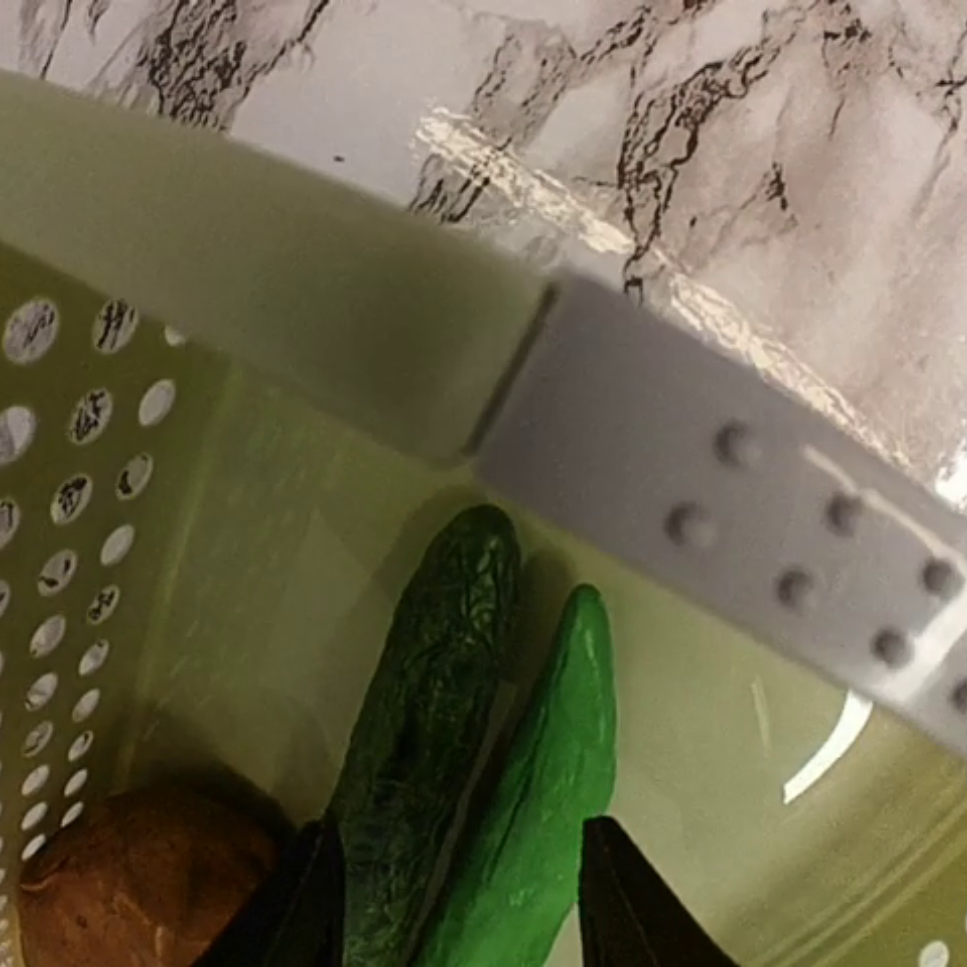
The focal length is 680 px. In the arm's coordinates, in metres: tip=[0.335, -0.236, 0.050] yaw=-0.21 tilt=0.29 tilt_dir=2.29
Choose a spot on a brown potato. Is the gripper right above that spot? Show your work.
Brown potato: pixel (144, 881)
Where the gripper would land: (492, 760)
Error right in the picture ≈ -0.070 m
Error up in the picture ≈ -0.032 m
Picture right, in the arm's axes = (cos(yaw), sin(yaw)) = (cos(-0.21), sin(-0.21)) = (0.978, -0.208)
Picture up, in the arm's axes = (-sin(yaw), cos(yaw)) = (0.208, 0.978)
Move = error right × picture right + error up × picture up = -0.070 × (0.978, -0.208) + (-0.032) × (0.208, 0.978) = (-0.075, -0.017) m
New position = tip + move = (0.335, -0.236) + (-0.075, -0.017) = (0.260, -0.253) m
Length of the move = √((-0.075)² + (-0.017)²) = 0.077 m
Lined up (within 0.02 m)? 0.077 ≥ 0.02, so no
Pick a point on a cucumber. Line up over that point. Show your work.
Cucumber: pixel (426, 714)
Where the gripper would land: (492, 760)
Error right in the picture ≈ -0.010 m
Error up in the picture ≈ 0.012 m
Picture right, in the arm's axes = (cos(yaw), sin(yaw)) = (cos(-0.21), sin(-0.21)) = (0.978, -0.208)
Picture up, in the arm's axes = (-sin(yaw), cos(yaw)) = (0.208, 0.978)
Move = error right × picture right + error up × picture up = -0.010 × (0.978, -0.208) + 0.012 × (0.208, 0.978) = (-0.007, 0.014) m
New position = tip + move = (0.335, -0.236) + (-0.007, 0.014) = (0.328, -0.222) m
Length of the move = √((-0.007)² + 0.014²) = 0.016 m
Lined up before moving (within 0.02 m)? 0.016 < 0.02, so yes
